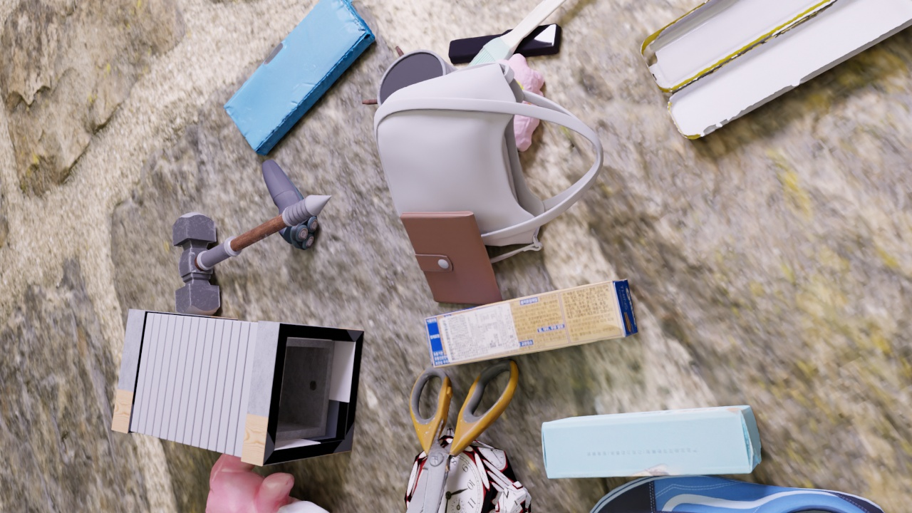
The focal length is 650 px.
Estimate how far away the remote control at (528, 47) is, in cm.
74.0
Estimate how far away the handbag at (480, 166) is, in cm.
66.6
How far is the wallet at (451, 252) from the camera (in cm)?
68.5
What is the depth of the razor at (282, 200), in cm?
85.4
